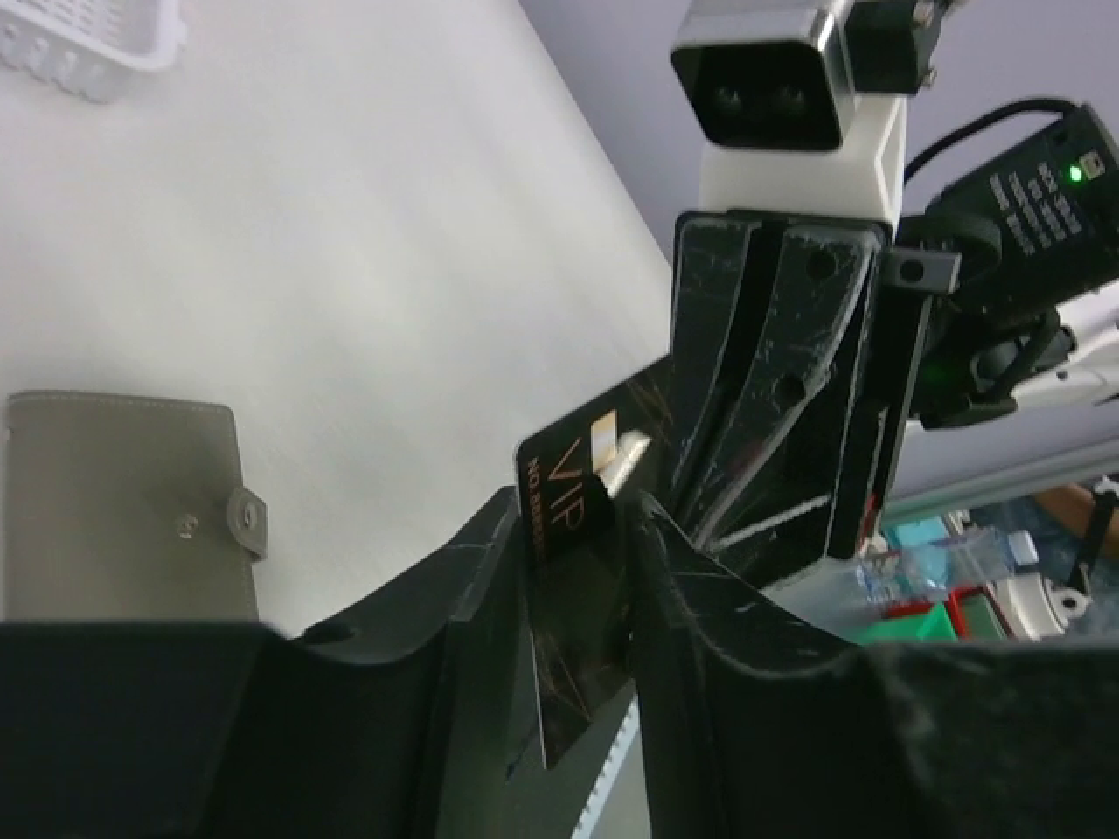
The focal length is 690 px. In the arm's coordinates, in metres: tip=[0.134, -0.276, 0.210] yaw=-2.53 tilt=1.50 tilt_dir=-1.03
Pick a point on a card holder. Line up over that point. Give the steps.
Card holder: pixel (133, 523)
Spot straight below the gripper: (572, 508)
Error right in the picture ~ -0.044 m
Error up in the picture ~ 0.040 m (measured parallel to the ground, though from here the point appears below the landing spot)
Picture right, in the arm's axes = (cos(yaw), sin(yaw)) = (cos(-2.53), sin(-2.53)) = (-0.819, -0.574)
Picture up, in the arm's axes = (-sin(yaw), cos(yaw)) = (0.574, -0.819)
Move = error right * picture right + error up * picture up = -0.044 * (-0.819, -0.574) + 0.040 * (0.574, -0.819) = (0.059, -0.008) m
New position = tip + move = (0.134, -0.276) + (0.059, -0.008) = (0.193, -0.284) m
Length of the move = sqrt(0.059**2 + (-0.008)**2) = 0.060 m
Lined up already (within 0.02 m)? 0.060 >= 0.02, so no
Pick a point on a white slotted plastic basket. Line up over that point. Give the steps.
White slotted plastic basket: pixel (79, 44)
Spot straight below the gripper: (572, 508)
Error right in the picture ~ -0.135 m
Error up in the picture ~ 0.207 m
Picture right, in the arm's axes = (cos(yaw), sin(yaw)) = (cos(-2.53), sin(-2.53)) = (-0.819, -0.574)
Picture up, in the arm's axes = (-sin(yaw), cos(yaw)) = (0.574, -0.819)
Move = error right * picture right + error up * picture up = -0.135 * (-0.819, -0.574) + 0.207 * (0.574, -0.819) = (0.229, -0.092) m
New position = tip + move = (0.134, -0.276) + (0.229, -0.092) = (0.363, -0.368) m
Length of the move = sqrt(0.229**2 + (-0.092)**2) = 0.247 m
Lined up already (within 0.02 m)? 0.247 >= 0.02, so no
